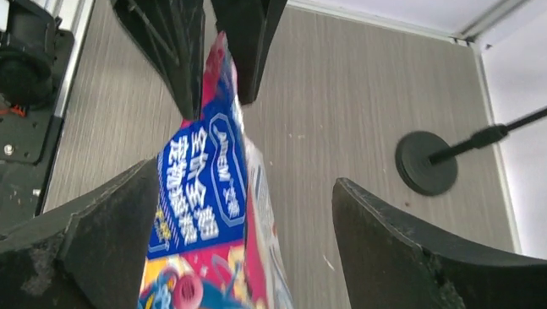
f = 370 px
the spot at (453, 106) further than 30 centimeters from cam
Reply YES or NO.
YES

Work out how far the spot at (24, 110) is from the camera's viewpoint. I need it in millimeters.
439 millimeters

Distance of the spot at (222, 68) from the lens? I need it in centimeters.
20 centimeters

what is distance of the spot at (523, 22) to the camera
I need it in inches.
27 inches

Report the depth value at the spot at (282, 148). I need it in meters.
0.55 meters

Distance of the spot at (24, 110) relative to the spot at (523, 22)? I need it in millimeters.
832 millimeters

